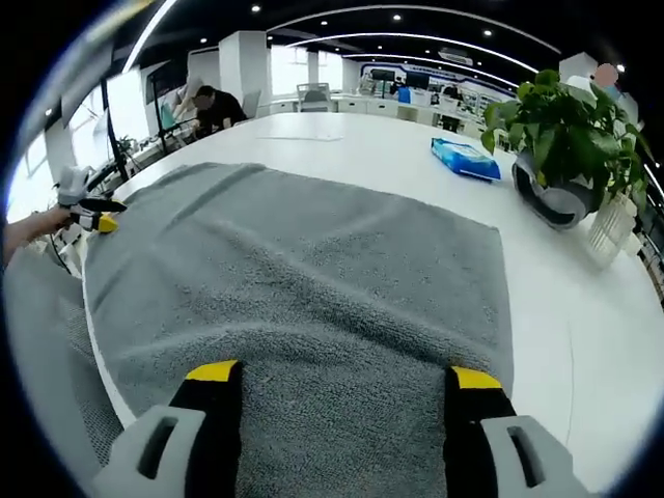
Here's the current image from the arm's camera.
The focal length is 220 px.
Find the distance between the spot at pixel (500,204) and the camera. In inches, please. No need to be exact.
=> Maybe 11 inches.
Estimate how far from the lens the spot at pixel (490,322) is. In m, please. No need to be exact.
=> 0.12 metres.
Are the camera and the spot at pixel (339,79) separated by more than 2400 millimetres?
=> Yes.
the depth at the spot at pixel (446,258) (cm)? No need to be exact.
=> The camera is 17 centimetres from the spot at pixel (446,258).
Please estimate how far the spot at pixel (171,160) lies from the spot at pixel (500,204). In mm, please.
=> I get 921 millimetres.
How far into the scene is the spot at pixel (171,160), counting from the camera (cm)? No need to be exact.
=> That's 53 centimetres.
